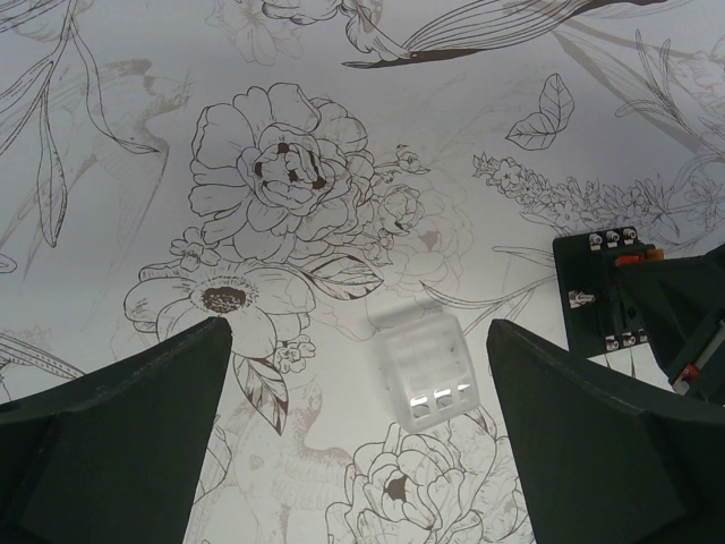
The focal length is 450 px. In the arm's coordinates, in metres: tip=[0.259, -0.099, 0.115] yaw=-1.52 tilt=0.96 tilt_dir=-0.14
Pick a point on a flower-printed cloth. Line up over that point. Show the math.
Flower-printed cloth: pixel (341, 92)
Spot straight below the gripper: (300, 315)
Offset right in the image ~ 0.023 m
Offset up in the image ~ 0.134 m
Image right, in the arm's axes = (cos(yaw), sin(yaw)) = (cos(-1.52), sin(-1.52)) = (0.051, -0.999)
Image up, in the arm's axes = (-sin(yaw), cos(yaw)) = (0.999, 0.051)
Move = offset right * image right + offset up * image up = 0.023 * (0.051, -0.999) + 0.134 * (0.999, 0.051) = (0.135, -0.016) m
Target = tip + move = (0.259, -0.099) + (0.135, -0.016) = (0.394, -0.115) m
Distance to move = sqrt(0.135**2 + (-0.016)**2) = 0.136 m
Lined up to begin with (within 0.02 m)? 0.136 >= 0.02, so no
